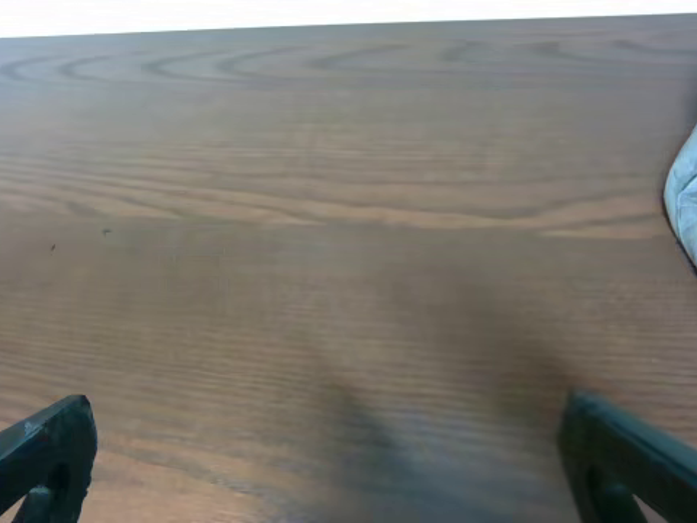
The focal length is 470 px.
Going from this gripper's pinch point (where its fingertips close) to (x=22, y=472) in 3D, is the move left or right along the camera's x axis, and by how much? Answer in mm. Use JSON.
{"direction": "left", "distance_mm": 46}

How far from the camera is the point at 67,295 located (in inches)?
11.45

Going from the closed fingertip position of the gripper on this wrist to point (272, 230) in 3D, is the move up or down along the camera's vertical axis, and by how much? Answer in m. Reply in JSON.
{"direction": "up", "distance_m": 0.056}

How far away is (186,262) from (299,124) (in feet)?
0.567

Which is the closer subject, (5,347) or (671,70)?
(5,347)

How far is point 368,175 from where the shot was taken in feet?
1.169

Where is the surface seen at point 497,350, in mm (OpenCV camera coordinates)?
(77, 46, 249)

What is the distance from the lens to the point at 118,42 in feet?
1.860

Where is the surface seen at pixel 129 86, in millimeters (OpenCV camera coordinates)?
(-232, -186, 484)

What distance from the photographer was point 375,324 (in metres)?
0.265

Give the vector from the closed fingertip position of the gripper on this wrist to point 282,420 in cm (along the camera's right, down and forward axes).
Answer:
(-2.7, 4.3, 13.4)

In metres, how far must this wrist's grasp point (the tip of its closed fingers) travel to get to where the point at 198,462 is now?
0.150

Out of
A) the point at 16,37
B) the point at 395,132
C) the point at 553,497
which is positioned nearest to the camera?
the point at 553,497

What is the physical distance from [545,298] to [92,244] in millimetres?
297

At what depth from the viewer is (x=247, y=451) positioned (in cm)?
22.0

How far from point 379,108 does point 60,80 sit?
1.208 ft

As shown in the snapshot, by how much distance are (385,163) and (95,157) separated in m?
0.251

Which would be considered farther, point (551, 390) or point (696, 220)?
point (696, 220)

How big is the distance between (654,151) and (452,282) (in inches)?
7.89

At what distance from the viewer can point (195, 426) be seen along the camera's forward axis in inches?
9.00

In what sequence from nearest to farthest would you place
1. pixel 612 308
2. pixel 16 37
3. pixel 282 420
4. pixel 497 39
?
pixel 282 420 → pixel 612 308 → pixel 497 39 → pixel 16 37

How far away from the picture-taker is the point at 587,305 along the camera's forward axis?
26.6 cm

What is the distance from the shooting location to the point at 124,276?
0.299 metres

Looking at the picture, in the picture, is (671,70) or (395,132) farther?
(671,70)

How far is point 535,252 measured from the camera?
29.5 centimetres

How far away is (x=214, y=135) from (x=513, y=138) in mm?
249

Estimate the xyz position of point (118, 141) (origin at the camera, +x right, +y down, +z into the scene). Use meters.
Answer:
(-0.208, -0.108, 0.411)
